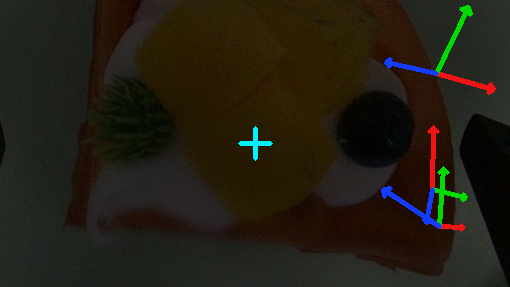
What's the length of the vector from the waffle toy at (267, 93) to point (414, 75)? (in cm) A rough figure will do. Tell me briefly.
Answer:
roughly 4 cm
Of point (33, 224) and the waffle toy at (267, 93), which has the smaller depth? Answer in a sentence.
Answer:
The waffle toy at (267, 93) is closer.
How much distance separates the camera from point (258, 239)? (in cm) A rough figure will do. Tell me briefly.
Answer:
Roughly 13 cm.
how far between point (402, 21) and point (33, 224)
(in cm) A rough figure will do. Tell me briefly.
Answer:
approx 10 cm
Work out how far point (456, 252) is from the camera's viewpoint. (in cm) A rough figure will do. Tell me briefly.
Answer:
Around 17 cm.
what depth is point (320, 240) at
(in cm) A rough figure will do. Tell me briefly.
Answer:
Estimated at 13 cm.
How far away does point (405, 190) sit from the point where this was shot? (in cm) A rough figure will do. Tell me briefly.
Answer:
Maybe 12 cm.
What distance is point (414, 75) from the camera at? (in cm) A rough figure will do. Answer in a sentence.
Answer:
Its depth is about 12 cm.
